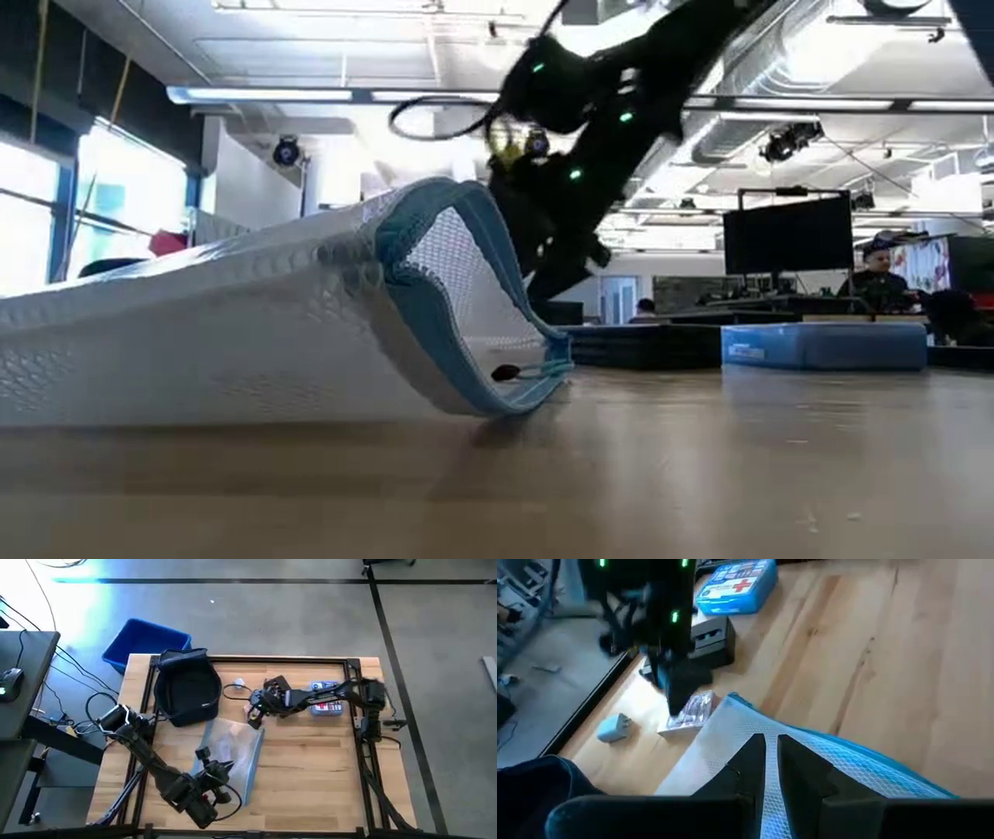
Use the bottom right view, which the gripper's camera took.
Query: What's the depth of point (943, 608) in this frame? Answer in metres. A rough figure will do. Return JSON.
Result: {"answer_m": 0.35}
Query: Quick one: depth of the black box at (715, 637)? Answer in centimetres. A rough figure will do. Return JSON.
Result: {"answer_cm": 45}
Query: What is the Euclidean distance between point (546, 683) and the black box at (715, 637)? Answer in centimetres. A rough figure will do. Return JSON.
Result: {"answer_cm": 304}
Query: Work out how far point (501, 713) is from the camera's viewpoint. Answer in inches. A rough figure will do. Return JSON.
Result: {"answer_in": 97}
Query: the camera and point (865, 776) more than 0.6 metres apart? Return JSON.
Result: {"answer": false}
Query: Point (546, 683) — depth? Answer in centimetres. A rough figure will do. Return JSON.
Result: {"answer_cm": 266}
